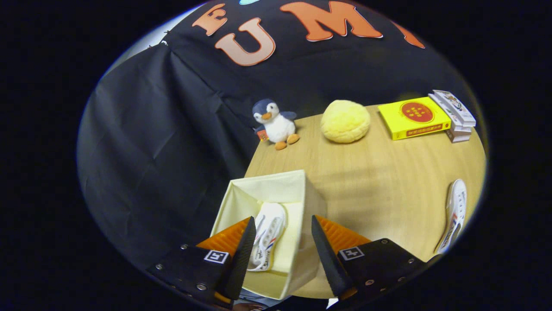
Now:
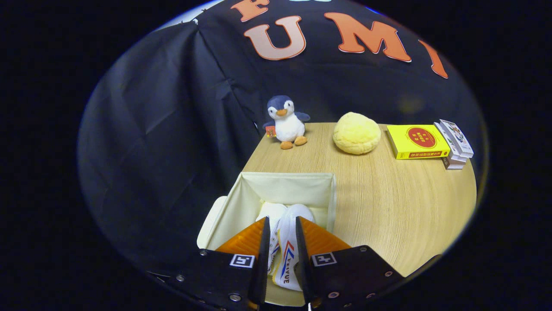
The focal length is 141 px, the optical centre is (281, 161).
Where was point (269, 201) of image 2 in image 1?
[266, 201]
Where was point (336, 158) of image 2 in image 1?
[329, 150]
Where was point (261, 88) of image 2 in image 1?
[249, 94]
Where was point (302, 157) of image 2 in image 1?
[296, 155]
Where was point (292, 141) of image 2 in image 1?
[285, 140]
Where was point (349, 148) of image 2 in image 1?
[338, 138]
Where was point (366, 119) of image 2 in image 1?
[351, 104]
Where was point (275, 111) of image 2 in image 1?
[260, 116]
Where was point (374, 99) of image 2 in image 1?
[360, 82]
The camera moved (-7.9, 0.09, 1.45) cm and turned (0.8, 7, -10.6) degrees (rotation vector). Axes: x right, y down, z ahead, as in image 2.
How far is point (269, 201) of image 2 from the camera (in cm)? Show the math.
In image 1: (266, 201)
Lens distortion: too large to triangulate
Depth by eye ≈ 34.4 cm
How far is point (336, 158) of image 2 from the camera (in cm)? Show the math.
In image 1: (329, 150)
Lens distortion: small
Without the rotation = (329, 150) rotated by (-0.8, -7, 10.6) degrees = (311, 159)
Shift in x = 311 - 336 = -25 px
Pixels from centre = 311 - 281 = 30 px
Depth = (focal length * move right - pixels from centre * move ahead) / shift = (141 * (-7.9) - 30 * 1.45) / (-25) = (-1113.9 - 43.5) / (-25) = -1157.4 / (-25) = 46.3 cm
